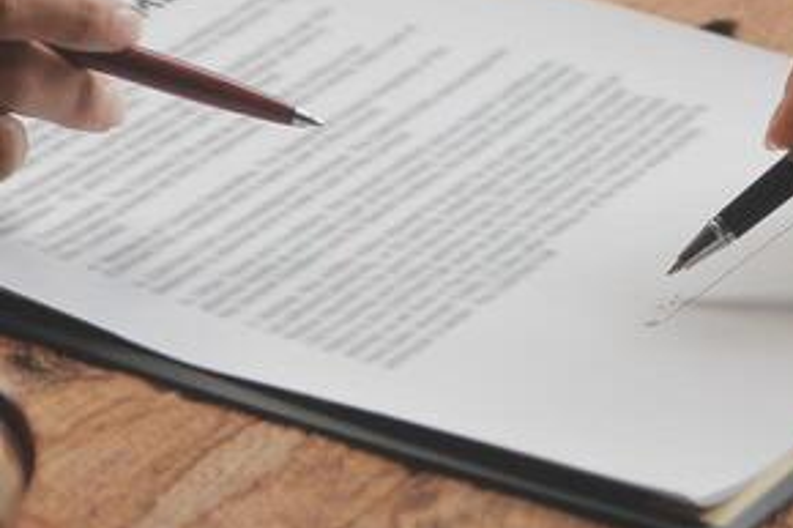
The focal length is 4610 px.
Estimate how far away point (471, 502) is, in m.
0.867
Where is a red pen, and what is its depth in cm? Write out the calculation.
Position in the image: (190, 83)
Edges: (58, 45), (321, 124)
Apparent size = sqrt((321 - 58)**2 + (124 - 45)**2) = 275 px
Real size ~ 5.6 cm
Depth = focal length * real size / apparent size = 4610 * 5.6 / 275 = 93.9 cm
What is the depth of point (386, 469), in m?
0.877
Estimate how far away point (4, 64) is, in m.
0.921
